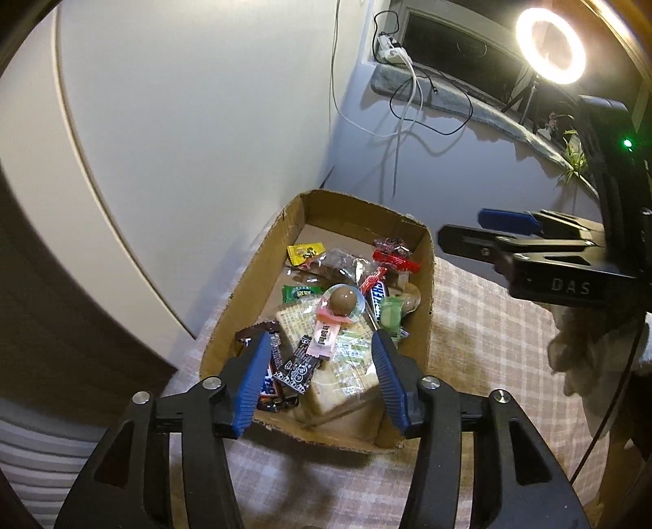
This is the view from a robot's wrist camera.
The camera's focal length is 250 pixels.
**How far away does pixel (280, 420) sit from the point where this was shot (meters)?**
0.181 metres

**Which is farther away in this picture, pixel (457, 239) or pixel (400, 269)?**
pixel (400, 269)

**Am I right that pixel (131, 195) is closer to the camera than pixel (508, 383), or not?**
yes

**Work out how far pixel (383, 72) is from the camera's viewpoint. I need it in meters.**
0.444 metres

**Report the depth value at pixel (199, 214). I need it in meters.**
0.194 metres

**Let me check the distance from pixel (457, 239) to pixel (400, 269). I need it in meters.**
0.140 metres

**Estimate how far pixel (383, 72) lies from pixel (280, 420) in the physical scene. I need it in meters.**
0.675 metres

